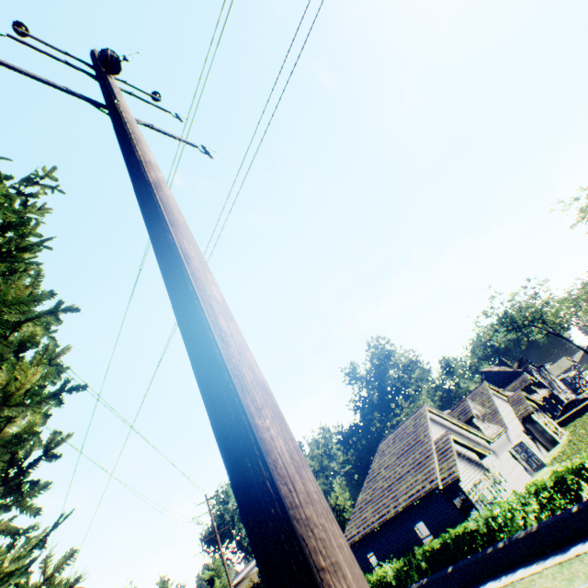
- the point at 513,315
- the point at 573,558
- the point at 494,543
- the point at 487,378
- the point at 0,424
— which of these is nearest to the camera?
the point at 0,424

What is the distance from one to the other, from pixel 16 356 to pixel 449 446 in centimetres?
2188

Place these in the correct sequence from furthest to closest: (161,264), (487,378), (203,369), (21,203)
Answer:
1. (487,378)
2. (21,203)
3. (161,264)
4. (203,369)

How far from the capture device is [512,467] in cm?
2311

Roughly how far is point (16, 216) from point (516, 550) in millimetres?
19127

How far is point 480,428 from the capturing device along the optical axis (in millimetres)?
25859

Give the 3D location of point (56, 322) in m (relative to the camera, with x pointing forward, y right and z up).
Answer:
(2.91, -2.35, -0.28)

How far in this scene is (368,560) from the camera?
66.5ft

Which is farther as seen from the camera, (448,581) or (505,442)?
(505,442)

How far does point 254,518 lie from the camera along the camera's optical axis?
0.71m

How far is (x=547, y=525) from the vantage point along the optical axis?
11.4 metres

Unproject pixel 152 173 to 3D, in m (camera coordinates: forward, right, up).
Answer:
(1.90, -0.92, 0.78)

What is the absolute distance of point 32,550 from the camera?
2.52 metres

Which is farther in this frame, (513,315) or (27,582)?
(513,315)

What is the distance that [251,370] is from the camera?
964 millimetres

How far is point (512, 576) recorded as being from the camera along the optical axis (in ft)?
37.1

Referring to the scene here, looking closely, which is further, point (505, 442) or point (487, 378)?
point (487, 378)

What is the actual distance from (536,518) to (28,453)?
1731 centimetres

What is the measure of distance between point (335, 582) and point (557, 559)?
15.9 meters

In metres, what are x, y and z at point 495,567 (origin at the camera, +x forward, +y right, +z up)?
(12.47, 8.55, -11.59)

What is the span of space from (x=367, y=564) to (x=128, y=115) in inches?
1083

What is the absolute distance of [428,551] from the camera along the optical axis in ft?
49.5

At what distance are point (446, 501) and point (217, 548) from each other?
80471 mm
